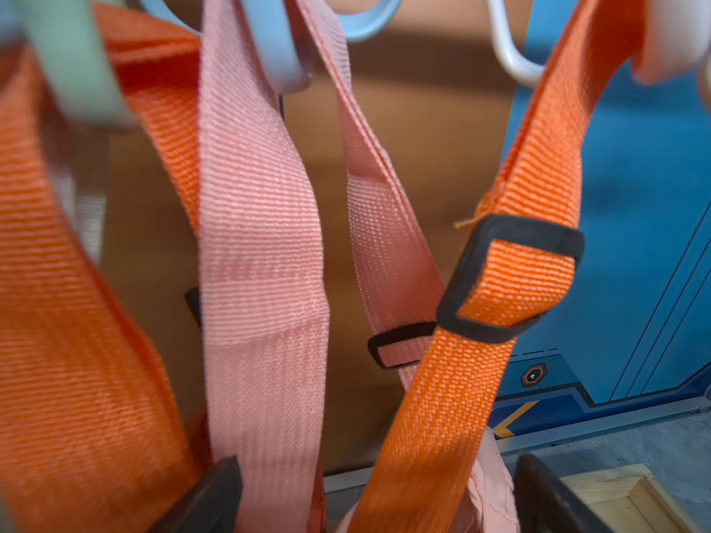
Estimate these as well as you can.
Is the pink strap at <261, 263> left or right of the robot hand?
left
How much up or down, in tool terms, separates the jaws' aim from the pink strap at <261, 263>? Answer in cm. Leave out the unit. Positive means up.
5.4
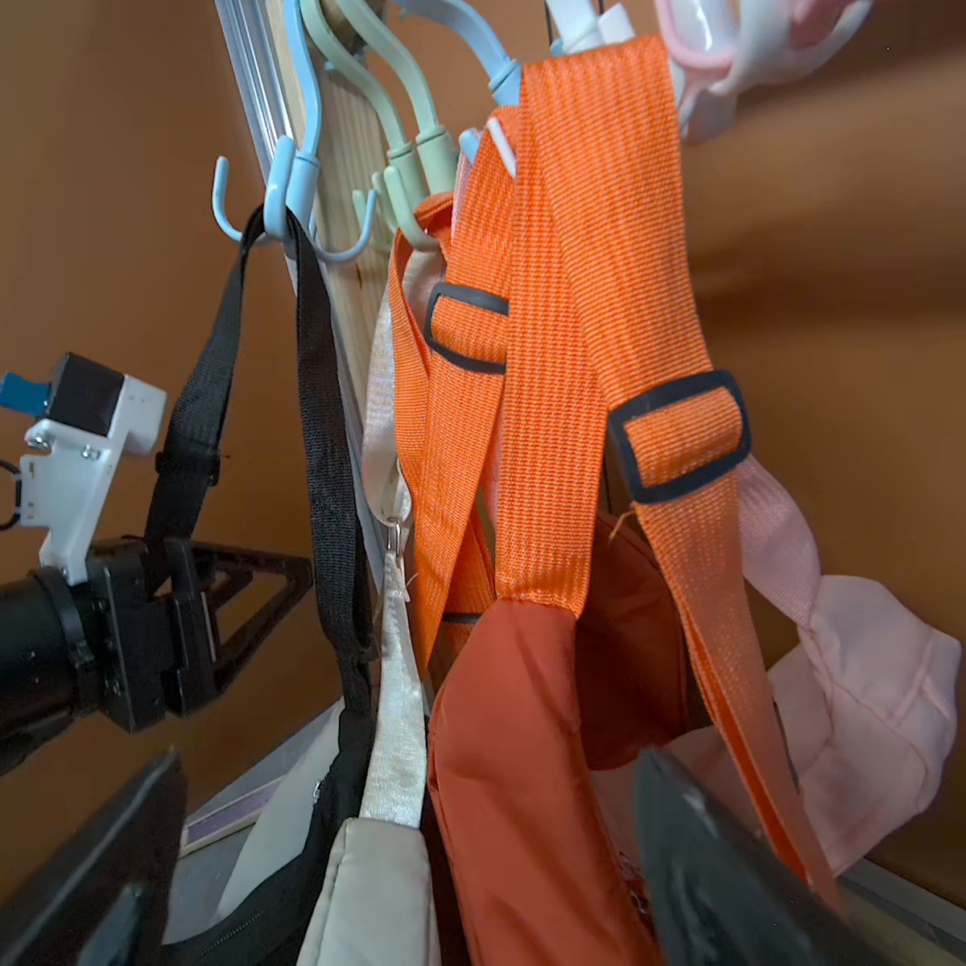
Is the pink bag at <867, 693> left or right of the robot hand?
right
How much up or down, in tool terms, separates the jaws' aim from the cream bag at <373, 887>? Answer in cm. Leave out the unit. Count up as positive.
-19.4
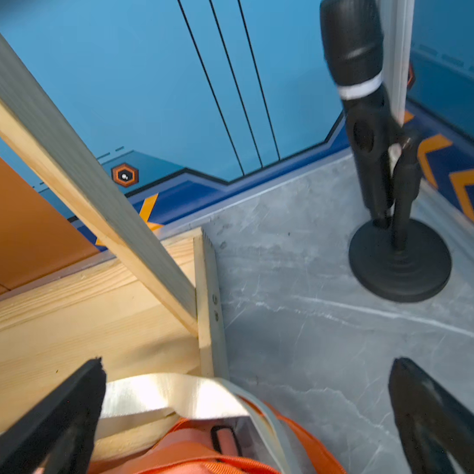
Is the microphone at <375, 136> left or right of the robot hand?
right
How much up or down, in tool terms, separates the jaws' aim from the microphone at <375, 136>? Answer in cm. Leave out the unit. Use signs: + is up.
2.7
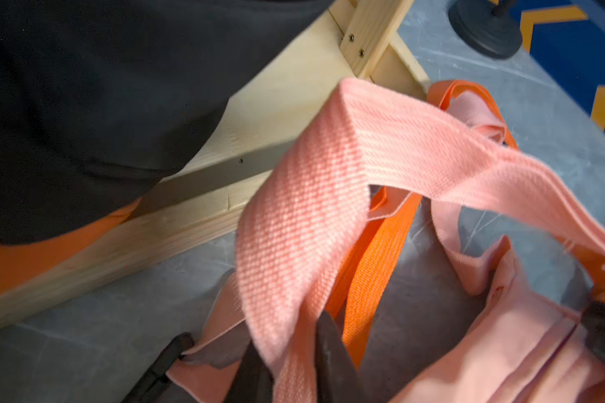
Is the orange strap at <372, 270> left or right of the robot hand?
right
